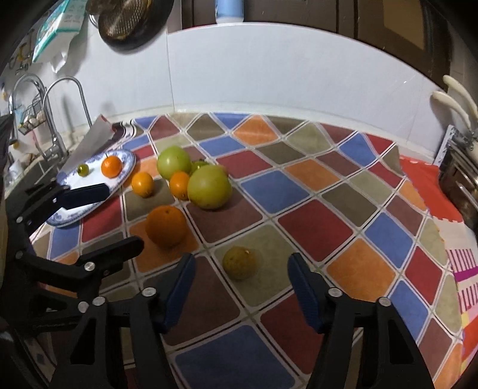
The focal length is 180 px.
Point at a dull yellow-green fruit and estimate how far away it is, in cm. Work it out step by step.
Location: (240, 262)
Endpoints: (224, 270), (256, 254)
Size in pixels = sqrt((256 - 224)**2 + (270 - 254)**2) = 36 px
Actual size ~ 3.0 cm
Distance from the camera = focal length * actual size / size in pixels = 180 * 3.0 / 36 = 15.0 cm
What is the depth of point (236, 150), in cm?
31.3
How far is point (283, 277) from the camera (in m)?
0.153
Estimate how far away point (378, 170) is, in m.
0.282
